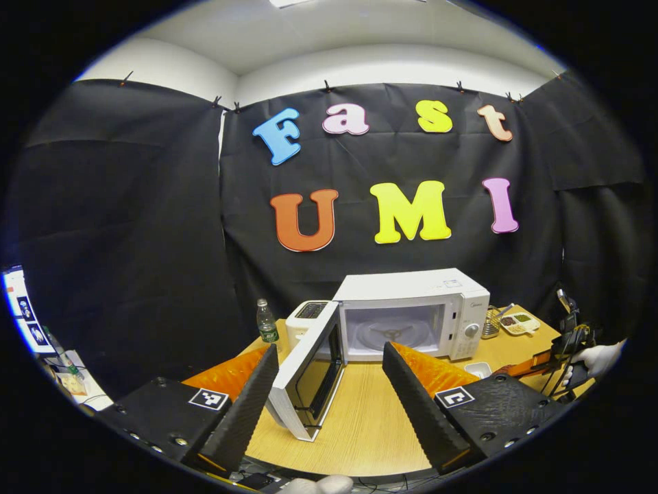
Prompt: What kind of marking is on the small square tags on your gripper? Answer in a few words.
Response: Black-and-white fiducial marker pattern

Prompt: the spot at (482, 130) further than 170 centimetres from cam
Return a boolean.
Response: false

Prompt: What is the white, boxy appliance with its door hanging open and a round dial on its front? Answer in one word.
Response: Microwave

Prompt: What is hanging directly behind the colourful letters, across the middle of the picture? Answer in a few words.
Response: A black curtain

